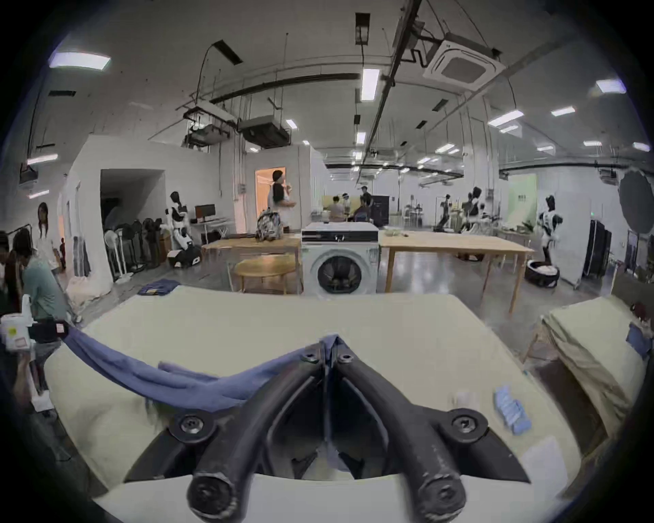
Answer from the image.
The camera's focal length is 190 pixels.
> From the camera, how far is the spot at pixel [447, 159] (meters)? No need to be exact. Answer in a sentence.
Measured from the camera, the spot at pixel [447, 159] is 6.2 meters away.
> I need to know: is the spot at pixel [300, 176] nearer the camera than the spot at pixel [452, 265] is? Return a boolean.
false
> Ranking the spot at pixel [426, 366] and the spot at pixel [255, 247] by distance from the camera, which comes out farther? Answer in a sentence.
Comparing how far the spot at pixel [426, 366] and the spot at pixel [255, 247] are from the camera, the farther is the spot at pixel [255, 247].
> Compute the depth of the spot at pixel [214, 140] in camera coordinates. Measure in meters. No need to be exact. Answer in a sentence.
By my estimate, the spot at pixel [214, 140] is 4.6 meters from the camera.
> Could you estimate how far the spot at pixel [168, 360] is from the camera (meters)? No need to be exact. Answer in a sentence.
Seen from the camera, the spot at pixel [168, 360] lies at a depth of 0.5 meters.
> If I drew a straight line from the spot at pixel [447, 159] to the spot at pixel [426, 366], how long would it be (meters)? No need to be exact. Answer in a sentence.
The segment joining the spot at pixel [447, 159] and the spot at pixel [426, 366] has a length of 8.6 meters.
> How much is the distance from the spot at pixel [168, 360] to the spot at pixel [214, 140] (meters)? No need to be exact. Answer in a sentence.
Taking depth into account, the spot at pixel [168, 360] and the spot at pixel [214, 140] are 6.6 meters apart.
